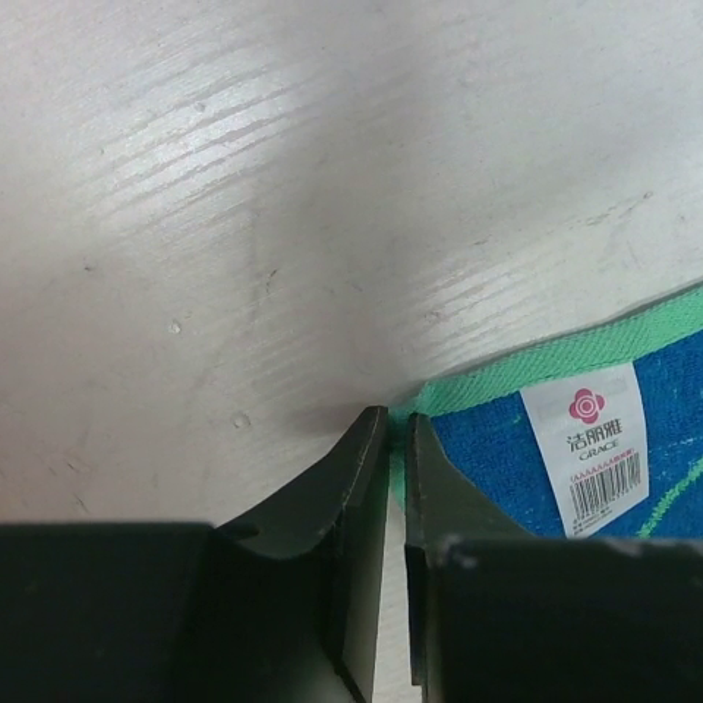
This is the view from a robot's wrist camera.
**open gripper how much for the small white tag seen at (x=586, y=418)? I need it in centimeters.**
about 3.0 cm

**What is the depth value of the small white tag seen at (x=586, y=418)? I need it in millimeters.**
about 153 mm

